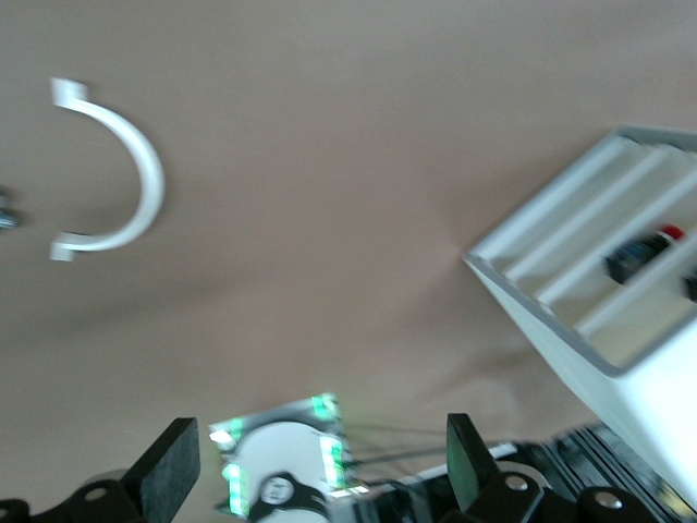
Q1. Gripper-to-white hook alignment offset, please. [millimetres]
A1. 273 mm to the left; 212 mm up

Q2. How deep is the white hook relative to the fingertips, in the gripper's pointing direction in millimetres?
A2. 273 mm

